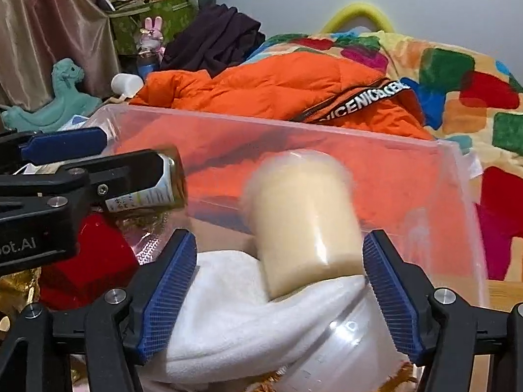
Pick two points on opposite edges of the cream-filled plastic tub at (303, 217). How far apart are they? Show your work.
Real span ≈ 5.2 cm
Edge pixels: (252, 233), (353, 204)
Apparent span = √((353 − 252)² + (233 − 204)²) = 105 px
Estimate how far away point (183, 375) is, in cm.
7.9
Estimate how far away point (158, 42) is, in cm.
100.9
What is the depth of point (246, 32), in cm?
101.1
